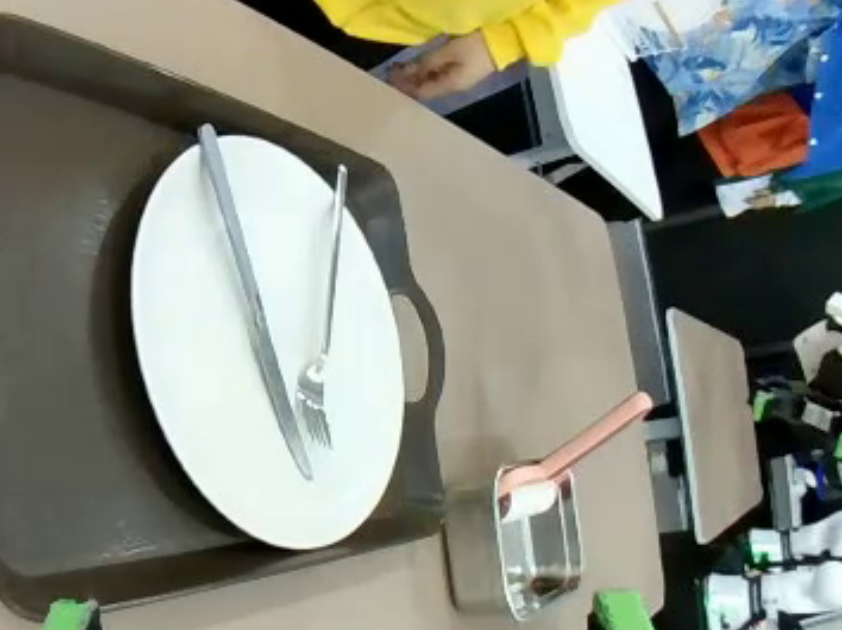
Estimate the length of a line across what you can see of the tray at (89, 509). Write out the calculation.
Actual span ~ 28.0 cm
Opposite edges: (163, 73), (227, 580)
Span in the image = sqrt((227 - 163)**2 + (580 - 73)**2) = 511 px
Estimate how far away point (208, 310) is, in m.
0.480
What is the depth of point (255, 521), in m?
0.470
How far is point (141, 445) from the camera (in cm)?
44.1
